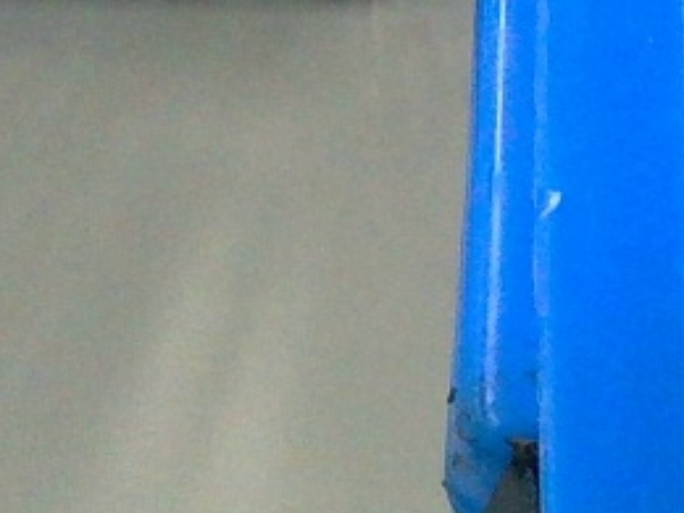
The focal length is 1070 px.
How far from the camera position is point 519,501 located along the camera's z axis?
8.2cm

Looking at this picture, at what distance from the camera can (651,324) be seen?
86mm

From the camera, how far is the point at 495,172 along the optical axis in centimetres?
10.9

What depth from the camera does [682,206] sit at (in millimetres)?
90

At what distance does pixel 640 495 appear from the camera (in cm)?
7.9

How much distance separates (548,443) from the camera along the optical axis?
0.272 feet

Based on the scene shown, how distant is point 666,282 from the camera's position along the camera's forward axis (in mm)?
88

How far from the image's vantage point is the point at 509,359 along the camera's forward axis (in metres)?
0.10
